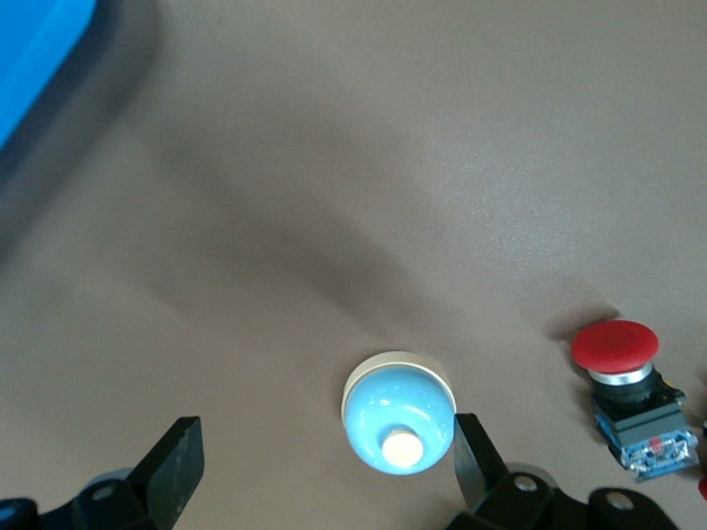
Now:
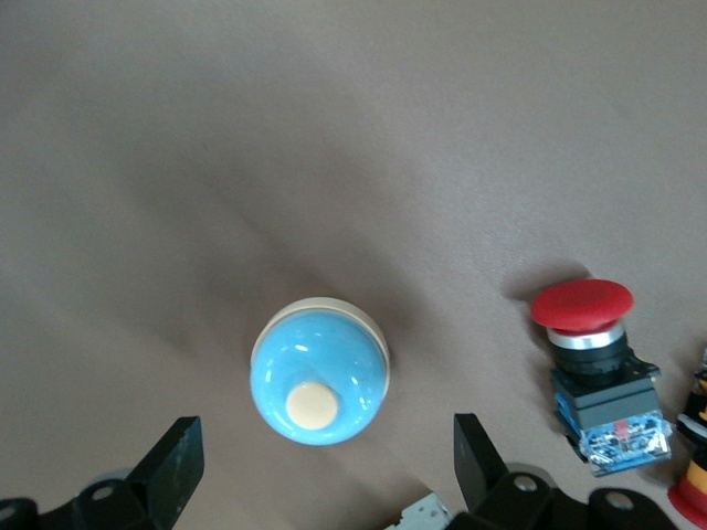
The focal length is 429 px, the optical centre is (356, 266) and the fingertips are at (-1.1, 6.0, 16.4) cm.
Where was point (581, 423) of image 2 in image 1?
[621, 442]
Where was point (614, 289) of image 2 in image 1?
[642, 334]
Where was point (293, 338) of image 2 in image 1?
[377, 393]
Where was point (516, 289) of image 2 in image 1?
[556, 331]
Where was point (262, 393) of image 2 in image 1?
[358, 439]
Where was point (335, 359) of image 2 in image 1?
[414, 408]
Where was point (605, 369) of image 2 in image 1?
[639, 399]
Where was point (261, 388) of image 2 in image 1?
[357, 434]
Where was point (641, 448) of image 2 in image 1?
[673, 458]
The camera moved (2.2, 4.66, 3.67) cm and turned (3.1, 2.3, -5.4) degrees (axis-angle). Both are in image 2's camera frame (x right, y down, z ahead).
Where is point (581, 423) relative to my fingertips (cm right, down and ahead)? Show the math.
Same point in image 1: (621, 442)
Lens distortion: small
Without the rotation = (621, 442) rotated by (-3.1, -2.3, 5.4) degrees = (585, 489)
Shift in y = 489 − 423 = 66 px
Pixels from centre = 489 − 266 = 223 px
Depth = (focal length × move down − pixels from centre × move ahead) / shift = (429 × 4.66 − 223 × 3.67) / 66 = (1999.14 − 818.41) / 66 = 1180.73 / 66 = 17.9 cm
Right of the camera = (x − centre x) × depth / focal length = (581 − 356) × 17.9 / 429 = 9.4 cm
Down from the camera = (y − centre y) × depth / focal length = (423 − 266) × 17.9 / 429 = 6.6 cm
From the fingertips = (right, down, depth) − fingertips = (9.4, 6.6, 17.9) − (-1.1, 6.0, 16.4) = (10.5, 0.6, 1.5) cm
Between the fingers? no
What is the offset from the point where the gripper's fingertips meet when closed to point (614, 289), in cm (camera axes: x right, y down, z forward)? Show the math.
Same point in image 1: (642, 334)
Lens distortion: small
Without the rotation = (642, 334) rotated by (-3.1, -2.3, 5.4) degrees = (612, 382)
Shift in y = 382 − 289 = 93 px
Pixels from centre = 382 − 266 = 116 px
Depth = (focal length × move down − pixels from centre × move ahead) / shift = (429 × 4.66 − 116 × 3.67) / 93 = (1999.14 − 425.72) / 93 = 1573.42 / 93 = 16.9 cm
Right of the camera = (x − centre x) × depth / focal length = (614 − 356) × 16.9 / 429 = 10.2 cm
Down from the camera = (y − centre y) × depth / focal length = (289 − 266) × 16.9 / 429 = 0.9 cm
From the fingertips = (right, down, depth) − fingertips = (10.2, 0.9, 16.9) − (-1.1, 6.0, 16.4) = (11.3, -5.1, 0.5) cm
Between the fingers? no
